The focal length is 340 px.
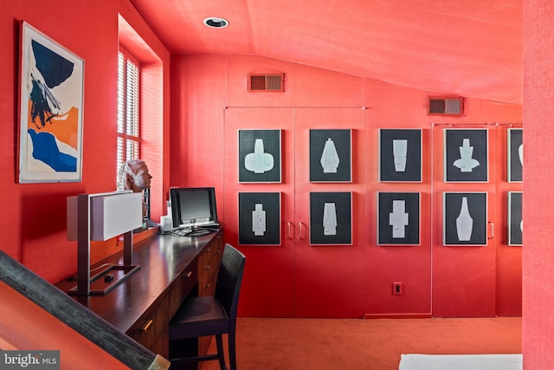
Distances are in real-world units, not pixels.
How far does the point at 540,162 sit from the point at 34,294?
1050 millimetres

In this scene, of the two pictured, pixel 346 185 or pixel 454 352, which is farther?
pixel 346 185

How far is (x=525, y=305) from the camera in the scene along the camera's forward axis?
920 millimetres

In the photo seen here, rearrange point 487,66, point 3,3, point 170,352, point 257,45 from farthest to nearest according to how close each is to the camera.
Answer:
point 257,45
point 487,66
point 170,352
point 3,3

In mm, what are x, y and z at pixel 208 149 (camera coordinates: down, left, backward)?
(-392, 761, -3777)

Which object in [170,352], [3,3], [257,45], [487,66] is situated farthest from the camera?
[257,45]

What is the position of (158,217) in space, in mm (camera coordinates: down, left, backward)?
(331, 1222, -3535)

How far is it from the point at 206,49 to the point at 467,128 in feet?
9.73

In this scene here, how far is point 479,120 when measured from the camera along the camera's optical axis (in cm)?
379

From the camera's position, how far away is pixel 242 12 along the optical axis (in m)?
2.78

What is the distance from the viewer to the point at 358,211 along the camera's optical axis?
12.4 feet

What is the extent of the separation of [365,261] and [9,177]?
3266 millimetres

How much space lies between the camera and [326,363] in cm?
283

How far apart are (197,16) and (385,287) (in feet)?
10.8

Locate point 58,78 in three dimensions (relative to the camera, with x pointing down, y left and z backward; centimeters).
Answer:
(-54, 110, -173)

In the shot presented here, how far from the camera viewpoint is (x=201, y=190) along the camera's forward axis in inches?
137

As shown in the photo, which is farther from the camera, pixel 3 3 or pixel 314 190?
pixel 314 190

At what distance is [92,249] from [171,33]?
2.15 m

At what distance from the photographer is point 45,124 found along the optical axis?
1646 millimetres

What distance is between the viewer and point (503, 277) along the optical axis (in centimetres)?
382

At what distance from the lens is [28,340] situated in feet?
0.99

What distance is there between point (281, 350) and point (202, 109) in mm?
2570
